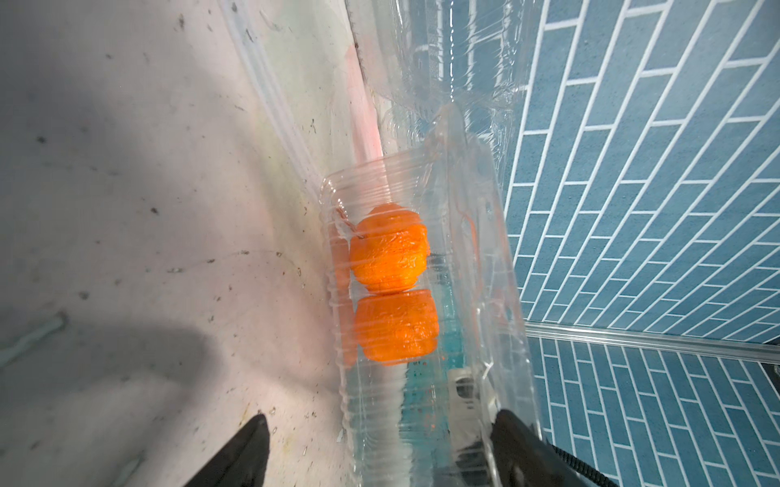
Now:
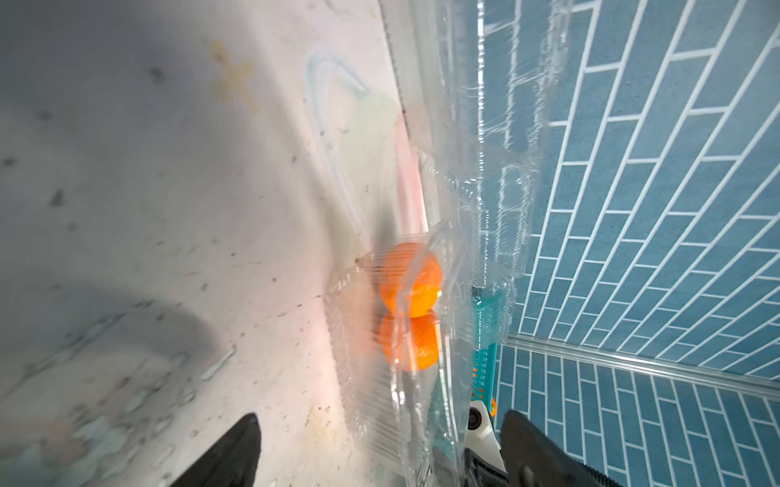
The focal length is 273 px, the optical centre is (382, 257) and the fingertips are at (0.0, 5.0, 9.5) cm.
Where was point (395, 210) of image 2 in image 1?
[352, 160]
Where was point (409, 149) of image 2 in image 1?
[365, 97]
